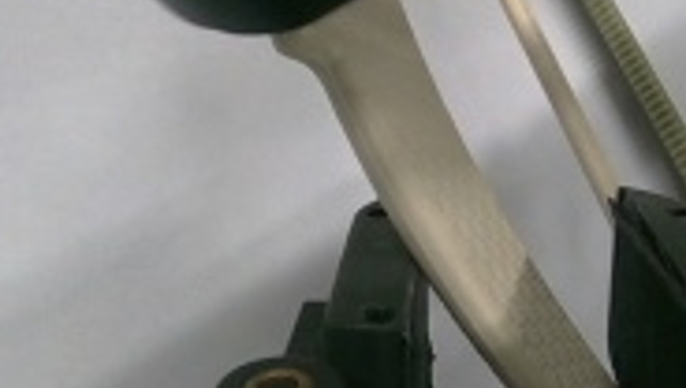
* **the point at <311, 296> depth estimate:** 13.8 cm
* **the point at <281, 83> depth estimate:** 15.8 cm
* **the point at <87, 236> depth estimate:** 13.3 cm
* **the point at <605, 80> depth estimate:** 18.4 cm
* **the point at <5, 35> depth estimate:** 14.7 cm
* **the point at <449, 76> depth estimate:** 17.1 cm
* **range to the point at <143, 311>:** 12.9 cm
